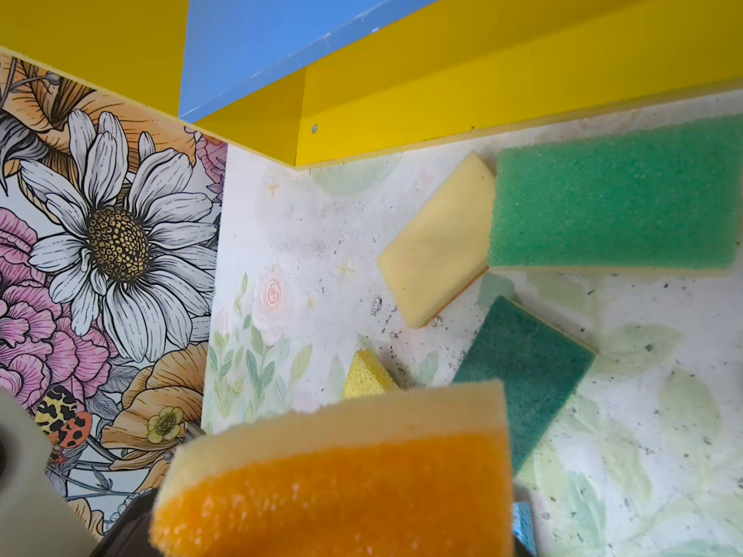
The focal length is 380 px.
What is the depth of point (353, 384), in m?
0.344
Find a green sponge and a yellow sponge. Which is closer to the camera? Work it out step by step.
Green sponge: at (630, 200), depth ≈ 20.1 cm
Yellow sponge: at (370, 379), depth ≈ 32.4 cm
Compare the depths: 20.1 < 32.4
Closer: green sponge
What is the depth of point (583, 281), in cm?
24.0
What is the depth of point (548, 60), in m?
0.245
